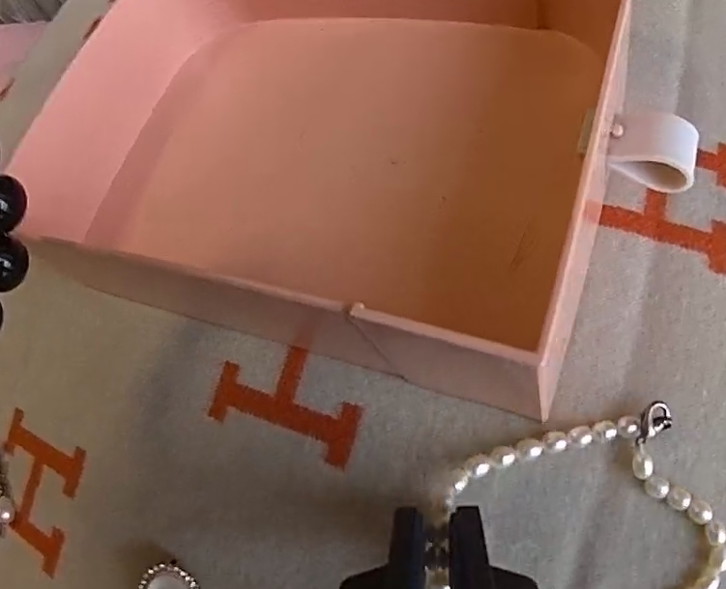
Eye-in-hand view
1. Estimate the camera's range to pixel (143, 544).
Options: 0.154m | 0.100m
0.154m
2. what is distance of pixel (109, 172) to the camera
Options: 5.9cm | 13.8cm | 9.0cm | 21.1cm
21.1cm
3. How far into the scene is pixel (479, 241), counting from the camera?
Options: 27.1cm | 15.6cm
15.6cm
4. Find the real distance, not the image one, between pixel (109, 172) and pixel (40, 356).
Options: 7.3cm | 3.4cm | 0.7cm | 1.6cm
7.3cm
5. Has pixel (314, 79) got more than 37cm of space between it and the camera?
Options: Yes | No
No
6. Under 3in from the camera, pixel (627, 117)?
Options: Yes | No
No
